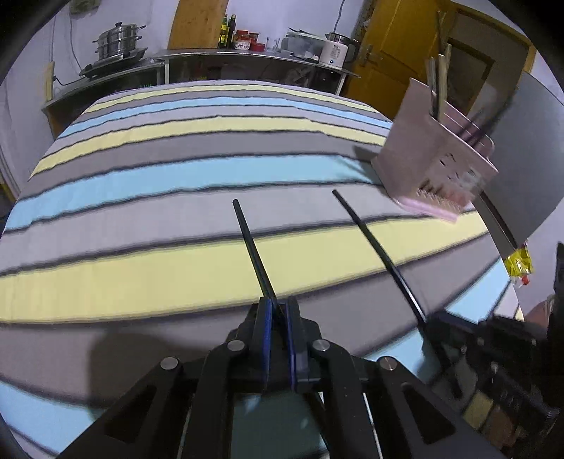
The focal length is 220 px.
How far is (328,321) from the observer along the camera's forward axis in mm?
130

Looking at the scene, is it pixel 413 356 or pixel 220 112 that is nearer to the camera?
pixel 413 356

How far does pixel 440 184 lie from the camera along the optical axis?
19.5 cm

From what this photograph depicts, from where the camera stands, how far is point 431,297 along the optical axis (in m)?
0.155

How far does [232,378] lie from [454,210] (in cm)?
32.8

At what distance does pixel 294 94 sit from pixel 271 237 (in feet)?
1.325

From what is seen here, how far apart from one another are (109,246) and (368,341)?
196mm

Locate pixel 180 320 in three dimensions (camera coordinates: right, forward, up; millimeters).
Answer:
(-58, 111, -43)

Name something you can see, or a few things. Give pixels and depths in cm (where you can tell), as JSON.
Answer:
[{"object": "metal counter", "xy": [246, 53]}, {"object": "steamer pot", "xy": [117, 41]}, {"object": "kettle", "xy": [337, 49]}, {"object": "yellow door", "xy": [398, 46]}, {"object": "cloth", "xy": [211, 177], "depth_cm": 18.2}, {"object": "black chopstick", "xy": [251, 247], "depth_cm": 15.0}]

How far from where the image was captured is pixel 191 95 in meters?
0.300

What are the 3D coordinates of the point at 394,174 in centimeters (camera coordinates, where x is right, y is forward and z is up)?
(13.9, 22.3, 8.6)

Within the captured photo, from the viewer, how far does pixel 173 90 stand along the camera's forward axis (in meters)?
0.315

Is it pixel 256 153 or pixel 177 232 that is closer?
pixel 177 232

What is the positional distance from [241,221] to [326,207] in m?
0.078

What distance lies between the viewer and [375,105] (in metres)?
1.294

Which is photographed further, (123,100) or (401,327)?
(123,100)

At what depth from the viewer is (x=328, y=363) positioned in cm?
6.9

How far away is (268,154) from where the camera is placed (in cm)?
21.9
